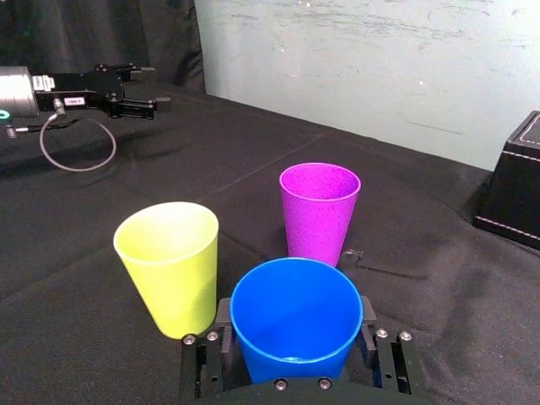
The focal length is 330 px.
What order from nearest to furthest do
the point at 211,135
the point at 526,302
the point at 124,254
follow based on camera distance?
the point at 124,254 < the point at 526,302 < the point at 211,135

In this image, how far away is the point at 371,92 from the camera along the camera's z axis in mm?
791

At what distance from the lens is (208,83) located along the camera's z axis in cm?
119.9

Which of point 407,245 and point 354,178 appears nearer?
point 354,178

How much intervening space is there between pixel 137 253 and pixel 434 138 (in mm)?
704

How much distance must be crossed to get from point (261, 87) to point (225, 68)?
16.9 centimetres

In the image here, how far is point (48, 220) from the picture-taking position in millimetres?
358

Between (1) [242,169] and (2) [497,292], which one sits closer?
(2) [497,292]

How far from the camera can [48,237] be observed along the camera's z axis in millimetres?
334

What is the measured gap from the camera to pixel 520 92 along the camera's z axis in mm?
597

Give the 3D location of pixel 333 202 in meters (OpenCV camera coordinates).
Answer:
(0.043, -0.004, 0.238)

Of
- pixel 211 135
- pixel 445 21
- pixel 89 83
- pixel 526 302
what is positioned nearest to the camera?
pixel 526 302

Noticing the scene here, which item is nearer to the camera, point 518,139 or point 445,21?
point 518,139

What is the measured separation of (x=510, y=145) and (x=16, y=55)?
38.26 inches

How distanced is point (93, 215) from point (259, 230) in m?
0.188

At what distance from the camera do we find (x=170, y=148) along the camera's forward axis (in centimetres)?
52.1

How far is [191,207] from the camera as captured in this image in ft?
0.765

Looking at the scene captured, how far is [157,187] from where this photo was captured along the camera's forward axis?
418 millimetres

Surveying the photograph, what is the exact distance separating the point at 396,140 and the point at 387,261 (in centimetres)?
57.0

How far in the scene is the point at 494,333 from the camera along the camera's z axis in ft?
0.780

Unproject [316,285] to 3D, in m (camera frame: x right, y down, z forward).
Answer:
(0.024, 0.042, 0.181)

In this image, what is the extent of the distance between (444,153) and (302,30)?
0.470 metres

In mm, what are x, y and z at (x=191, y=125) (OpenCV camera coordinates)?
(-152, -152, 611)
